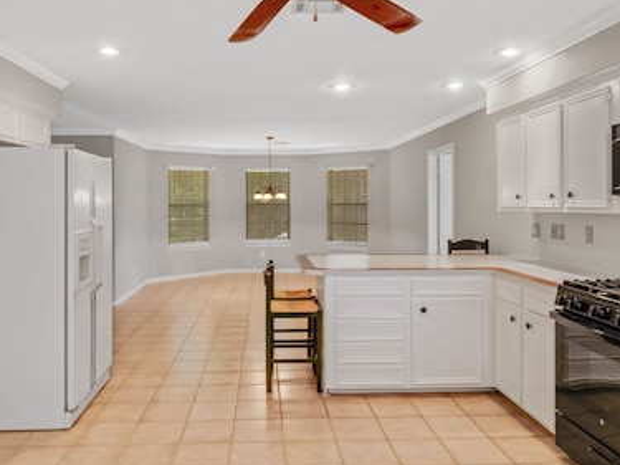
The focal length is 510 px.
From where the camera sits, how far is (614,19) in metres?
2.99

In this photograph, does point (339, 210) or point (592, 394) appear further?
point (339, 210)

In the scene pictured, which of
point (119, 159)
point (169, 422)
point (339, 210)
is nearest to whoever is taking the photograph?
point (169, 422)

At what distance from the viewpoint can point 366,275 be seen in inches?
151

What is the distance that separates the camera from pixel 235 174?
9.85 metres

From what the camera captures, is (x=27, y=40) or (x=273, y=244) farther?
(x=273, y=244)

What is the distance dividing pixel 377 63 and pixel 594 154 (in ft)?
5.38

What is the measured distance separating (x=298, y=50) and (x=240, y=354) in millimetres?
2791

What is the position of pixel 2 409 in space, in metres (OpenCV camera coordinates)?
(-1.92, 1.10, 3.11)

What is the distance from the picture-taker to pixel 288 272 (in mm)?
10055

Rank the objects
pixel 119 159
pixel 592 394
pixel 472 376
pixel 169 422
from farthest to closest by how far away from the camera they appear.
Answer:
1. pixel 119 159
2. pixel 472 376
3. pixel 169 422
4. pixel 592 394

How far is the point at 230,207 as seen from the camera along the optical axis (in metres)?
9.89

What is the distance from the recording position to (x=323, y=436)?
10.6 ft

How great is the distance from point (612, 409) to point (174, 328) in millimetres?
4322

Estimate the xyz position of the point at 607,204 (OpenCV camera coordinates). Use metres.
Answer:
(1.72, -0.17, 3.17)

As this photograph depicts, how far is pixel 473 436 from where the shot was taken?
3288 millimetres

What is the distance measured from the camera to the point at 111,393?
3.80m

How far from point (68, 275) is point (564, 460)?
307cm

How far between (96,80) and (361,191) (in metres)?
6.26

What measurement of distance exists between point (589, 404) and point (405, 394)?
1.40 m

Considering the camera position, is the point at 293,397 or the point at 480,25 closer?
the point at 480,25

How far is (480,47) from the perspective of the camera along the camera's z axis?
3648 millimetres

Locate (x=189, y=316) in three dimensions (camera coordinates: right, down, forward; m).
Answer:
(-1.51, 1.03, 6.31)
